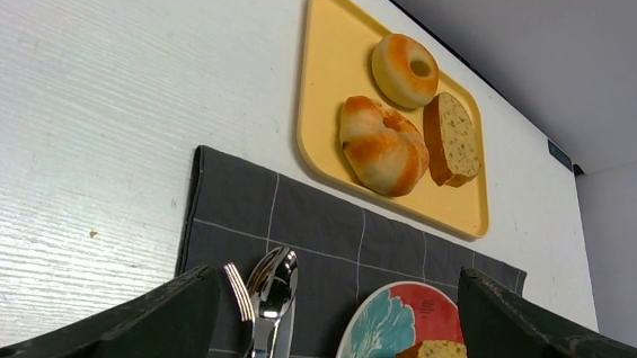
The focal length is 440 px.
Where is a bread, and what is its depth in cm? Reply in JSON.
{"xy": [449, 133], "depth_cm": 53.6}
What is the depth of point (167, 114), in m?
0.32
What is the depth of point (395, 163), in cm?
41.6
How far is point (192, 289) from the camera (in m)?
0.12
